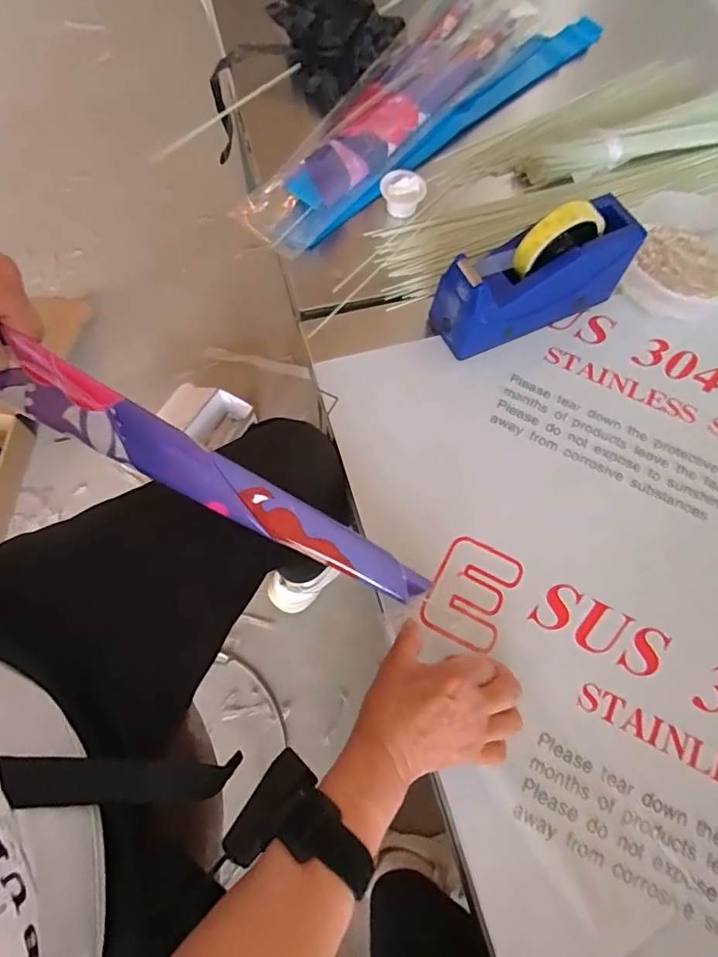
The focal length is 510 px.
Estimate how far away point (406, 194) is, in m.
0.603
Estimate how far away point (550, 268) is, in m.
0.491
